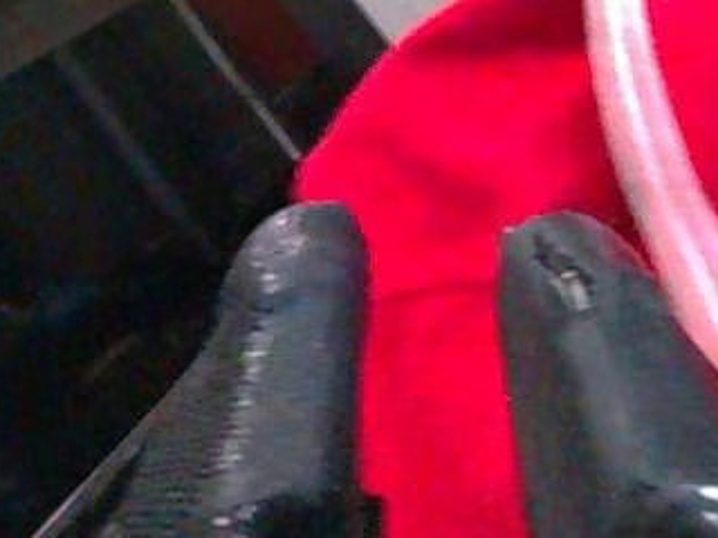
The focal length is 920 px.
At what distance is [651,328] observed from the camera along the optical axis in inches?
2.83

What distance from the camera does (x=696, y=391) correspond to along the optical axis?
67 millimetres

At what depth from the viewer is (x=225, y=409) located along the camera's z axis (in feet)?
0.22

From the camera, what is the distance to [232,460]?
0.06 m

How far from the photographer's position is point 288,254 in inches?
3.16

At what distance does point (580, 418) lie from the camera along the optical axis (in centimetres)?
6.8
